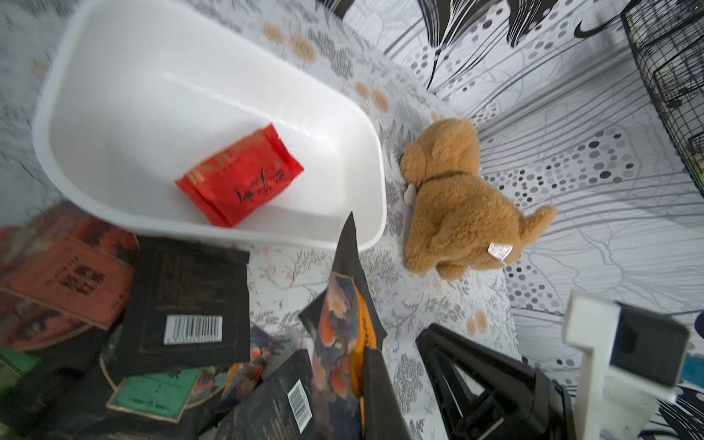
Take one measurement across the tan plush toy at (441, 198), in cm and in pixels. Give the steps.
True size ~ 20.7 cm
Edges: (402, 158), (506, 264)
Apparent size = sqrt((506 - 402)**2 + (264 - 158)**2) = 148 px
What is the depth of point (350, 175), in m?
0.323
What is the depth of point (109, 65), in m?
0.169
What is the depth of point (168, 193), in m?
0.203
